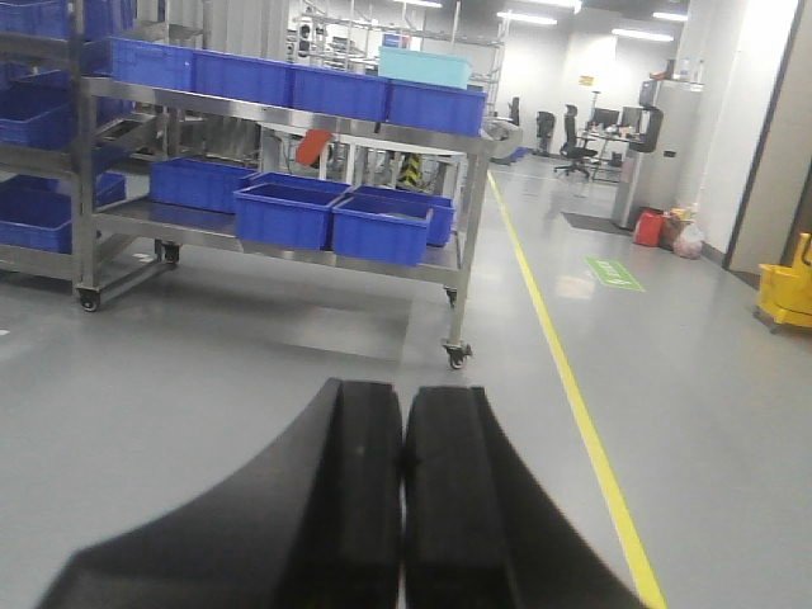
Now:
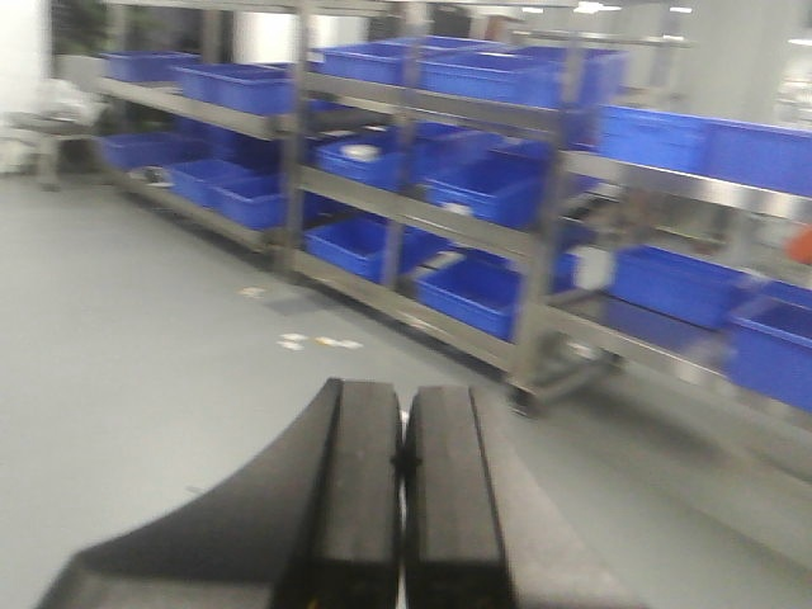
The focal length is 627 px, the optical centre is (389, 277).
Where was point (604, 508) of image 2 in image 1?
hidden
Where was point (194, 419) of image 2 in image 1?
[113, 397]
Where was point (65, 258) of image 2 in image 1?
out of view
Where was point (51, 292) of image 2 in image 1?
out of view
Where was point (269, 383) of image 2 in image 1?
[186, 361]
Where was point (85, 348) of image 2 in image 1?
out of view
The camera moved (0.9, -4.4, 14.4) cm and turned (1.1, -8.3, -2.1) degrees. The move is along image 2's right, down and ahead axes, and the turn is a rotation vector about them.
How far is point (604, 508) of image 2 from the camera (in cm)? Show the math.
In image 1: hidden, so can't triangulate
Estimated depth ≈ 170.1 cm
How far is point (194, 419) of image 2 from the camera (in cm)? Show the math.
In image 1: (113, 397)
Lens distortion: small
With the camera's turn undone = (113, 397) rotated by (-1.1, 8.3, 2.1) degrees = (211, 395)
Shift in y = 395 − 419 = -24 px
Pixels from centre = 395 − 277 = 118 px
Depth = (focal length × move down − pixels from centre × move ahead) ÷ shift = (627 × (-4.4) − 118 × 14.4) ÷ (-24) = (-2758.8 − 1699.2) ÷ (-24) = -4458 ÷ (-24) = 185.8 cm
